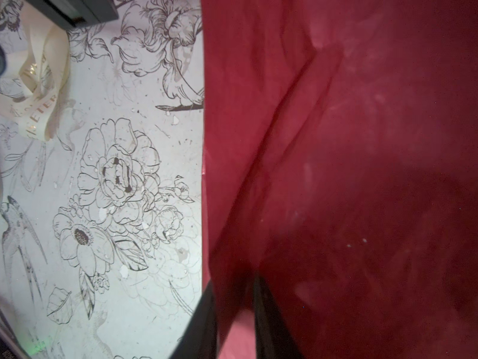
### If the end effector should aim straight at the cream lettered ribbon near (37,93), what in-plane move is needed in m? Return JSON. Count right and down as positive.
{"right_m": -0.210, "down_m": -0.063}

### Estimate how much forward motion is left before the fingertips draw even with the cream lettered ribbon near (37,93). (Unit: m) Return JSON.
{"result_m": 0.172}

